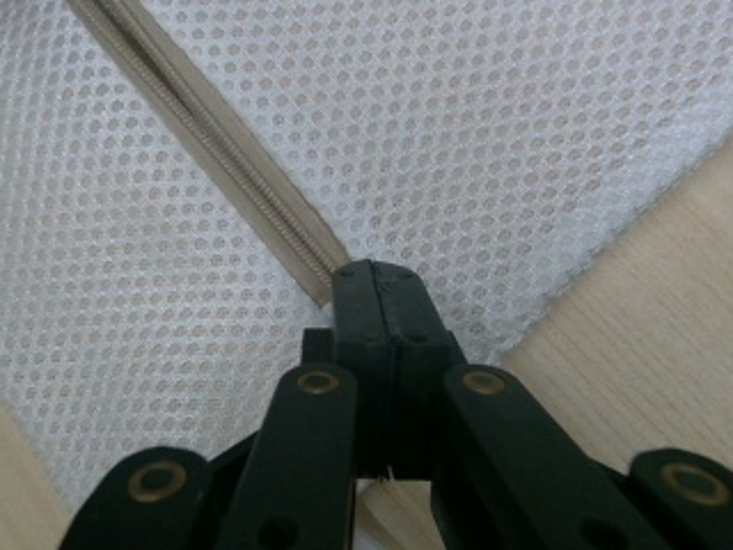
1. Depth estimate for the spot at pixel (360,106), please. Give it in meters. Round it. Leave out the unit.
0.11
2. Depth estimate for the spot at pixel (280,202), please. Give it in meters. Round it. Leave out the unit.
0.11
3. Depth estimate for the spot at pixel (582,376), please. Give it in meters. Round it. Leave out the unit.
0.11
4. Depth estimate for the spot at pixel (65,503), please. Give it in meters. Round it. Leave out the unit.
0.11
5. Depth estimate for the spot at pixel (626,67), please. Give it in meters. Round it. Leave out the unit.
0.11
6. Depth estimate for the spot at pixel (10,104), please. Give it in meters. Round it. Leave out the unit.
0.12
